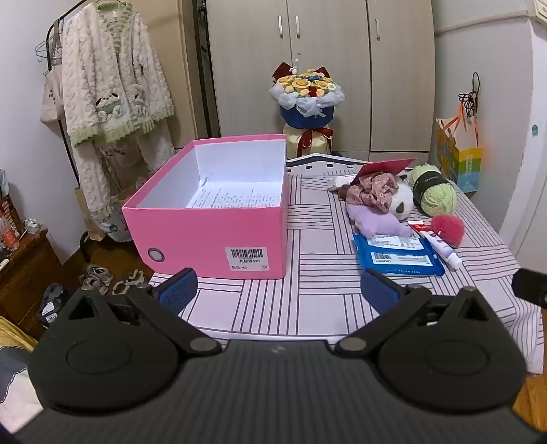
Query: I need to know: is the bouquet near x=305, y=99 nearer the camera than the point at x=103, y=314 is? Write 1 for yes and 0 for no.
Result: 0
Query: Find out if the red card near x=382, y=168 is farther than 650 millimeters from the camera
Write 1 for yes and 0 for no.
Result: 0
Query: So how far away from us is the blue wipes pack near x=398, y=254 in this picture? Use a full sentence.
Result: The camera is separated from the blue wipes pack near x=398, y=254 by 31.4 centimeters.
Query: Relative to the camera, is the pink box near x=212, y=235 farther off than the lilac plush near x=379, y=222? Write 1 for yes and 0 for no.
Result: 0
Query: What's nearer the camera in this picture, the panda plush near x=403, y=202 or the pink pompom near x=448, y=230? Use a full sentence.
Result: In this photo, of the panda plush near x=403, y=202 and the pink pompom near x=448, y=230, the one closer to the camera is the pink pompom.
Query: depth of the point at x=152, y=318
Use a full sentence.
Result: The estimated depth of the point at x=152, y=318 from the camera is 6.8 centimeters.
